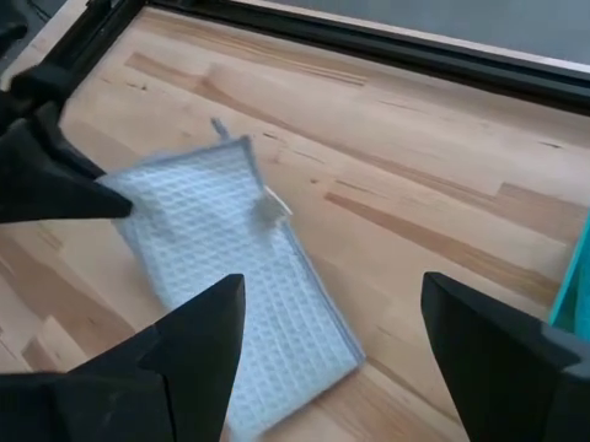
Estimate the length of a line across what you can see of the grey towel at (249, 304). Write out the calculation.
Real size ~ 18.9 cm
Endpoints: (169, 156), (304, 405)
Size in pixels = sqrt((304 - 169)**2 + (405 - 156)**2) = 283 px
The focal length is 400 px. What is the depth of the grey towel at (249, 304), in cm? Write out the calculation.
Distance = focal length * real size / size in pixels = 400 * 18.9 / 283 = 26.7 cm
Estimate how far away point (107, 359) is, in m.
0.062
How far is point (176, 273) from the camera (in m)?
0.262
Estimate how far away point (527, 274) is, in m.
0.257
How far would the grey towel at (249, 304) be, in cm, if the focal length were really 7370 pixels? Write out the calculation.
Distance = focal length * real size / size in pixels = 7370 * 18.9 / 283 = 492.2 cm
